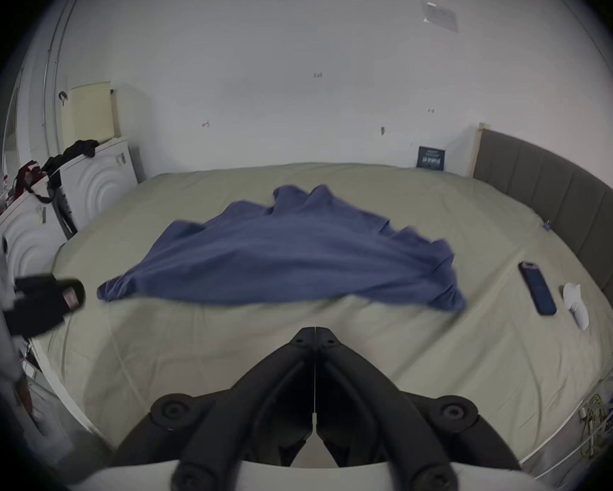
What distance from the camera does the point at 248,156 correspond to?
3.403 feet

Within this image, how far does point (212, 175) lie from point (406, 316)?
38.64 inches

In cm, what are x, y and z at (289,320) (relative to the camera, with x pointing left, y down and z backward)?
(2.5, 10.4, -26.7)

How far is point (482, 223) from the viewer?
43.4 cm

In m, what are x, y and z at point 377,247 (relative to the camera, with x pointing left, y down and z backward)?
(-0.124, 0.004, -0.335)

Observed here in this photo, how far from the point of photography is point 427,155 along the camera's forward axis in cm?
92.6

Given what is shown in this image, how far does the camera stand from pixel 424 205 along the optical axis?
20.74 inches

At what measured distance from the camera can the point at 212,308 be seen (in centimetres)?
28.4

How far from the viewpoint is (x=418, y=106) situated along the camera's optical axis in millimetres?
779

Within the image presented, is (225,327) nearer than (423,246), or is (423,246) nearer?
(225,327)

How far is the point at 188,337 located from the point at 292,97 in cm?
105.7

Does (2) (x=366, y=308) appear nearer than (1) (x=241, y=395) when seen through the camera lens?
No

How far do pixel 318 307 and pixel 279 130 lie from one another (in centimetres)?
96.9

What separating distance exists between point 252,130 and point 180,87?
56.7cm

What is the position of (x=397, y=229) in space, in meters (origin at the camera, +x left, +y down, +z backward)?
(-0.207, -0.036, -0.427)

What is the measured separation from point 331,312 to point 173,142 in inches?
53.10

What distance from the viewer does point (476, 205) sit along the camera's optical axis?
52.8 cm

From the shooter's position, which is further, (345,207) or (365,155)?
(365,155)

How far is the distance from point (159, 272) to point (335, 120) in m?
0.99

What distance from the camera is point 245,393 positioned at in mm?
54

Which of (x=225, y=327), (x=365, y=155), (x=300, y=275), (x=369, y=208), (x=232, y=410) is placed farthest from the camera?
(x=365, y=155)

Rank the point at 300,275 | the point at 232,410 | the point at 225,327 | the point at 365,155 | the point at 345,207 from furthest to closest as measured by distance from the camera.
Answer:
the point at 365,155, the point at 345,207, the point at 300,275, the point at 225,327, the point at 232,410

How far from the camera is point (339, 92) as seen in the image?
801 millimetres
